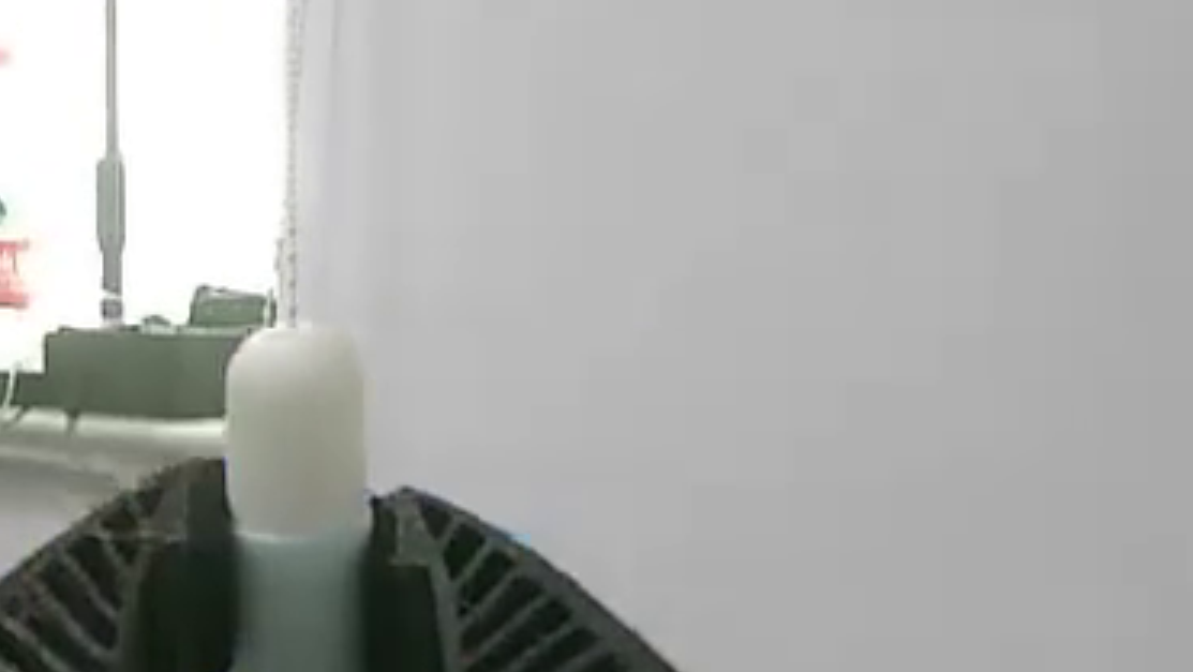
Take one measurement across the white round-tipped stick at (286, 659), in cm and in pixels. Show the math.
Real size ≈ 1.1 cm
Endpoints: (232, 661), (361, 658)
Apparent size = sqrt((361 - 232)^2 + (661 - 658)^2) = 129 px
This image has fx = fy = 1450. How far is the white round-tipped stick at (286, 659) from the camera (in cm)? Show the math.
Distance from the camera = focal length * real size / apparent size = 1450 * 1.1 / 129 = 12.4 cm
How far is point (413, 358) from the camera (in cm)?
67.5
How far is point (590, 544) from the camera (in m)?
0.593
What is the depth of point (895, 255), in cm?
51.8
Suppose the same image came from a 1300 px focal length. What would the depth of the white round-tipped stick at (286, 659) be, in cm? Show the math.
Distance from the camera = focal length * real size / apparent size = 1300 * 1.1 / 129 = 11.1 cm
